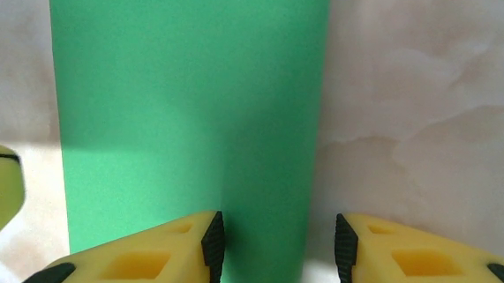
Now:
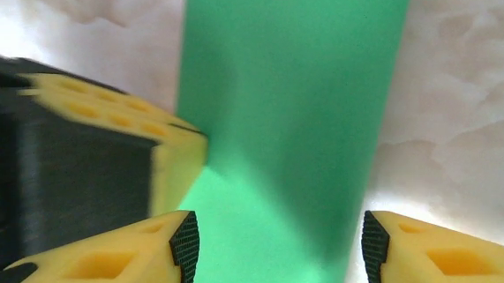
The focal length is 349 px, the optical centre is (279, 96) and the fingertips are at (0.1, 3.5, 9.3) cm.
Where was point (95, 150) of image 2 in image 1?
out of view
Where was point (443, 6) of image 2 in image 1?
out of view
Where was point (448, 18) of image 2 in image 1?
out of view
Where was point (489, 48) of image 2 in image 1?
[463, 8]
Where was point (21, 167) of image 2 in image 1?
out of view
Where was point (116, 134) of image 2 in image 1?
out of view
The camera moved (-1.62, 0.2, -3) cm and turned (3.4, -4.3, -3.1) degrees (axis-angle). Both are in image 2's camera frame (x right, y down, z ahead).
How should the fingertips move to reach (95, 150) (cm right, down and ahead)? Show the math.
In image 1: out of view, so can't triangulate
Depth ≈ 9.3 cm
Right of the camera = (x - centre x) * depth / focal length = (95 - 279) * 9.3 / 349 = -4.9 cm
Down from the camera = (y - centre y) * depth / focal length = (150 - 96) * 9.3 / 349 = 1.4 cm
Offset = (right, down, depth) - fingertips = (-4.9, 1.4, 9.3) - (0.1, 3.5, 9.3) = (-5.0, -2.1, 0.0) cm
Between the fingers? no
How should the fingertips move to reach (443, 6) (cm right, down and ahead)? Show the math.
In image 1: out of view, so can't triangulate
Depth ≈ 10.6 cm
Right of the camera = (x - centre x) * depth / focal length = (443 - 279) * 10.6 / 349 = 5.0 cm
Down from the camera = (y - centre y) * depth / focal length = (6 - 96) * 10.6 / 349 = -2.7 cm
Offset = (right, down, depth) - fingertips = (5.0, -2.7, 10.6) - (0.1, 3.5, 9.3) = (4.9, -6.2, 1.3) cm
Between the fingers? no
